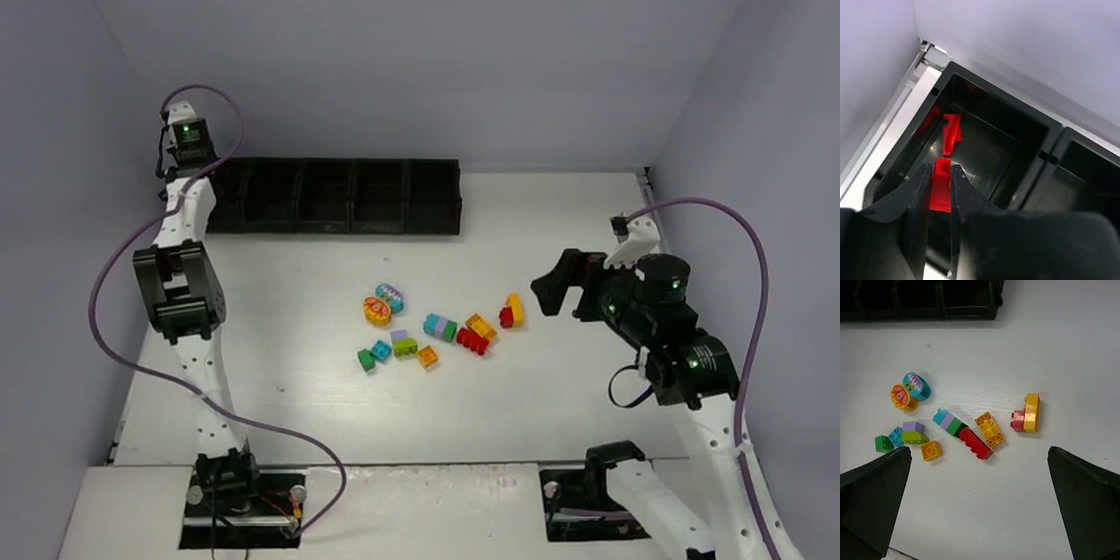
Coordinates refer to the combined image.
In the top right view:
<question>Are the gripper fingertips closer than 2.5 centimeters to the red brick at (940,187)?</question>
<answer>yep</answer>
